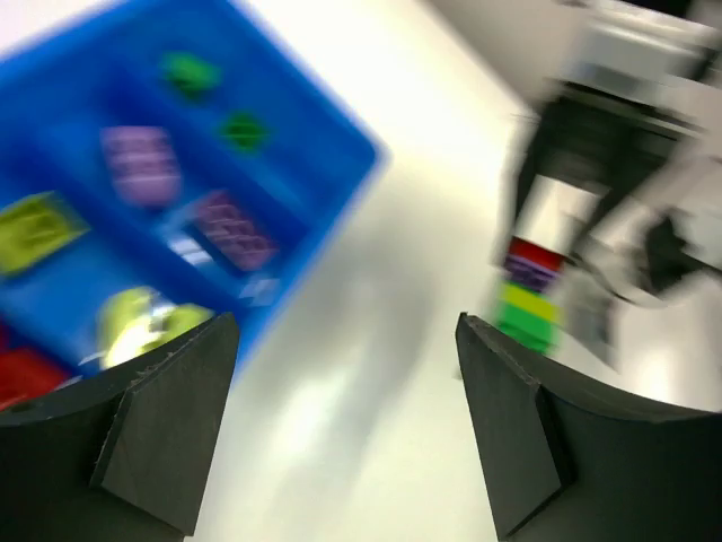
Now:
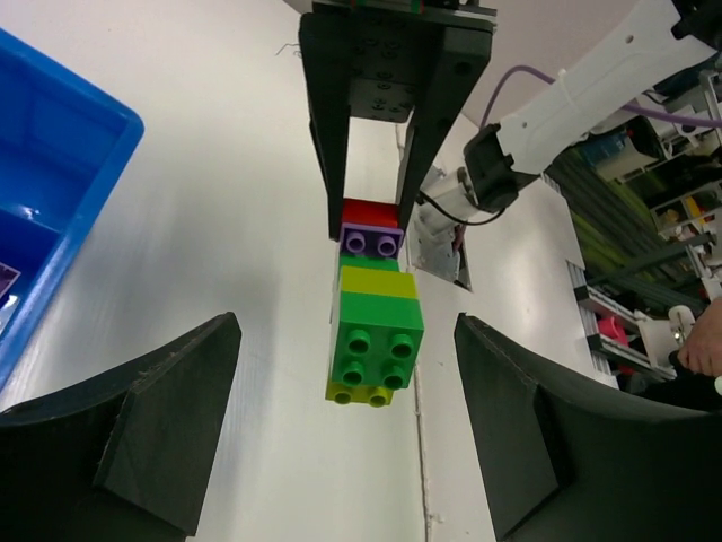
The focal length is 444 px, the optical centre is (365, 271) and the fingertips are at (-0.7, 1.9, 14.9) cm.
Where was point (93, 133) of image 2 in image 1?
[354, 157]
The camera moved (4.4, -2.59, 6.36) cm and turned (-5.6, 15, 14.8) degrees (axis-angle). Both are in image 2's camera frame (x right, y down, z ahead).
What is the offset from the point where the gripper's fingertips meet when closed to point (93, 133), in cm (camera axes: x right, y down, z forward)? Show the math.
Match in image 1: (354, 157)
Lens distortion: small
Without the rotation = (354, 157) rotated by (5.6, -15, -14.8) degrees = (195, 125)
Parallax in x = 195 - 93 = 102 px
Pixels from centre = 195 - 365 = -170 px
Depth = (focal length × move right - pixels from centre × move ahead) / parallax = (444 × 4.4 - (-170) × 6.36) / 102 = (1953.6 - (-1081.2)) / 102 = 3034.8 / 102 = 29.8 cm
Right of the camera ≈ -18.6 cm
Down from the camera ≈ -9.3 cm
Offset = (right, down, depth) - fingertips = (-18.6, -9.3, 29.8) - (-0.7, 1.9, 14.9) = (-17.9, -11.2, 14.9) cm
Between the fingers? no
